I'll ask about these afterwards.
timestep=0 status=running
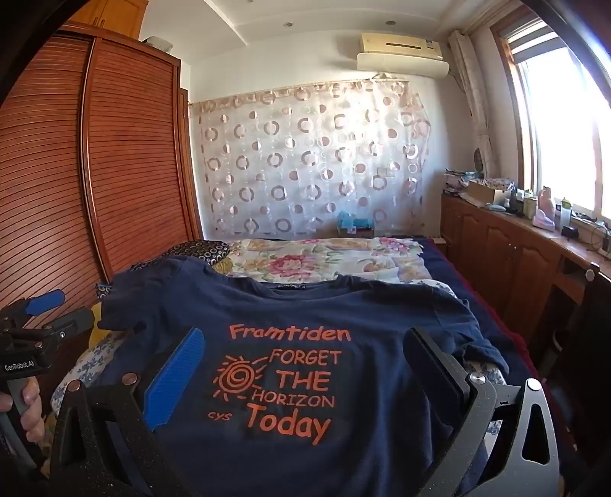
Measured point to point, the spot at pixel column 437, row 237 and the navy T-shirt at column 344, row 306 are two hundred six centimetres apart.
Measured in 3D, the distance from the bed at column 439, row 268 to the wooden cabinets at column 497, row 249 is fifty-seven centimetres.
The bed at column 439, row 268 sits one hundred five centimetres from the camera.
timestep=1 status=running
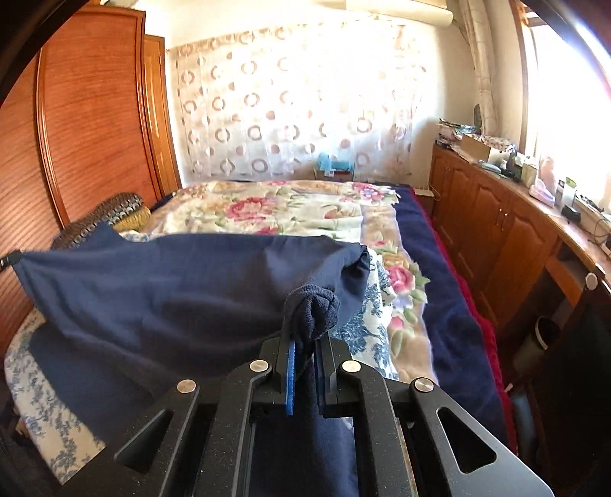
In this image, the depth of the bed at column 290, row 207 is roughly one hundred thirteen centimetres.
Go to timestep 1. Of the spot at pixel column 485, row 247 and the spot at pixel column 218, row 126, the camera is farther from the spot at pixel column 218, row 126.
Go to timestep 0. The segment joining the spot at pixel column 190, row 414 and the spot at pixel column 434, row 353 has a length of twenty-five centimetres.
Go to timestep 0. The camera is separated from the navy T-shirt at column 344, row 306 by thirty-eight centimetres.
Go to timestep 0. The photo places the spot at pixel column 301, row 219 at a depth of two hundred fourteen centimetres.
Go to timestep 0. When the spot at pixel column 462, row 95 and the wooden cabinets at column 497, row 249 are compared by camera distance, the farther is the spot at pixel column 462, row 95.
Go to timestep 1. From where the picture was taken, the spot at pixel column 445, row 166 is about one hundred forty-seven centimetres away.
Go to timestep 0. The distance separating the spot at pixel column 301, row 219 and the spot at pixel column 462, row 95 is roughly two hundred six centimetres.
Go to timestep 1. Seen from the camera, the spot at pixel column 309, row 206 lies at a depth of one hundred thirteen centimetres.
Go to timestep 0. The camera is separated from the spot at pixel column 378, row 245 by one hundred thirty-seven centimetres.
